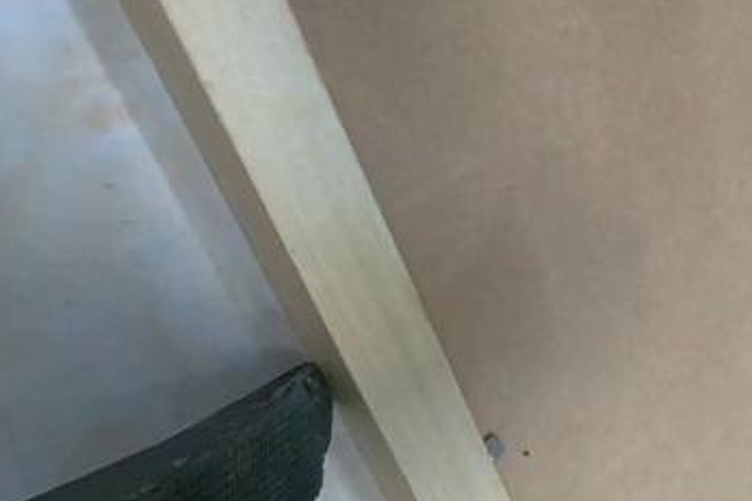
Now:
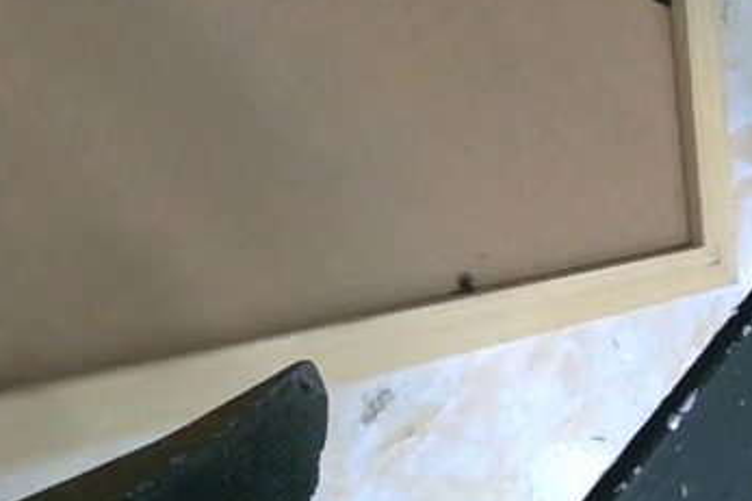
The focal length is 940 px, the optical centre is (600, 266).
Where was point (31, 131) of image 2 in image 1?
out of view
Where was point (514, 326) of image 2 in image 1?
out of view
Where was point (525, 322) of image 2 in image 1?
out of view
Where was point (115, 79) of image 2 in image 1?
out of view
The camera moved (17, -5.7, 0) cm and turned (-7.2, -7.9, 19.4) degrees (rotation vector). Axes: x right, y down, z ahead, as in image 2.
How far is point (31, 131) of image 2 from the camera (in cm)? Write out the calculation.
Same point in image 1: out of view, so can't triangulate
Depth ≈ 20.1 cm
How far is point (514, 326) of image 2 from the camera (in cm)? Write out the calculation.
Same point in image 1: out of view, so can't triangulate
Depth ≈ 27.8 cm
